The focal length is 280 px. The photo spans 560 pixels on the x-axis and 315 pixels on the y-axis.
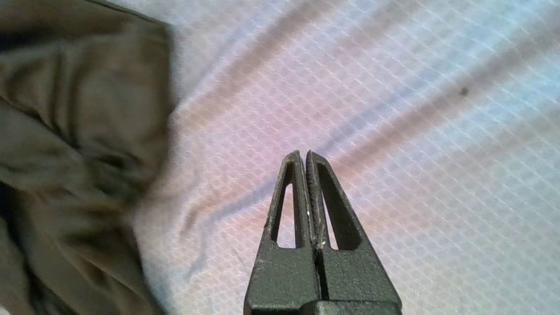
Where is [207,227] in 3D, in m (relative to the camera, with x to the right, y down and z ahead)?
(-0.070, 0.065, 0.267)

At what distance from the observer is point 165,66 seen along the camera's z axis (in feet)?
0.809

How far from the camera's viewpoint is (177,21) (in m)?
0.240

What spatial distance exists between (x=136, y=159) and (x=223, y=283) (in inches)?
5.60

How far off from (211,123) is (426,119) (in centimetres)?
17.1

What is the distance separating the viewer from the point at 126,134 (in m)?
0.252

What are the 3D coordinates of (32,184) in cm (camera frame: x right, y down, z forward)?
(-23.1, 2.4, 25.8)

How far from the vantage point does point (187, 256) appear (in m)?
0.279

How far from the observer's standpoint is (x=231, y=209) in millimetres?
257

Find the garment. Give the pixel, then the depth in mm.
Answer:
(78, 131), 273 mm

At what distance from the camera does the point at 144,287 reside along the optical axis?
287 mm

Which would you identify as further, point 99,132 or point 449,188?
point 99,132

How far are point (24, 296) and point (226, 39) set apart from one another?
1.175ft

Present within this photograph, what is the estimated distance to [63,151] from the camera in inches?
10.56

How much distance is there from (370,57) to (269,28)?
0.080m

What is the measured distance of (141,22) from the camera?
0.239 meters

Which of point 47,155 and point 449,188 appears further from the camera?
point 47,155
